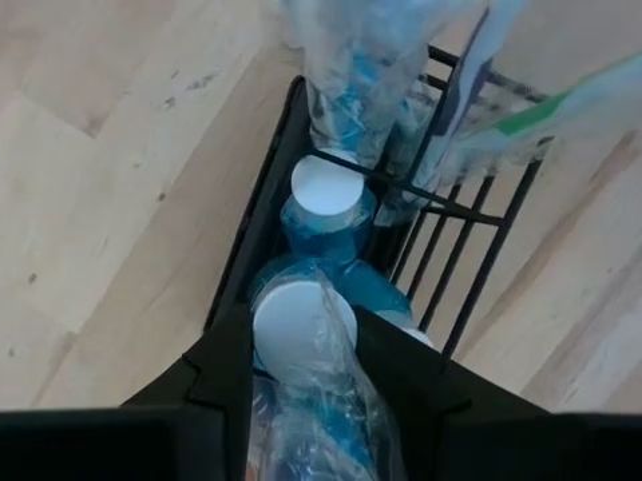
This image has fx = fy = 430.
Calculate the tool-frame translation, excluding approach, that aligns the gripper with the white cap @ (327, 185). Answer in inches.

Right: 0.3 inches; up: 1.2 inches.

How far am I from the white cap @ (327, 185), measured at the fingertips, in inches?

1.5 inches.

